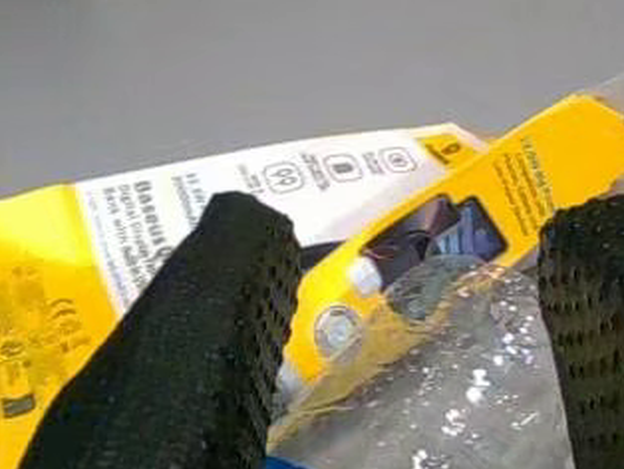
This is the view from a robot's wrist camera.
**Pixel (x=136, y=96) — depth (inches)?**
Approximately 16.8 in.

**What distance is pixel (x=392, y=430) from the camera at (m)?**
0.167 m or so.

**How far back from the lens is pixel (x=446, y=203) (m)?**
The depth is 0.222 m.

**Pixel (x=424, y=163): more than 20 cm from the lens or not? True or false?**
true

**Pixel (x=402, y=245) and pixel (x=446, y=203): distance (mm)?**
I'd say 19 mm.

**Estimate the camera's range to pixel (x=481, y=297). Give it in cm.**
I'd estimate 19.9 cm.

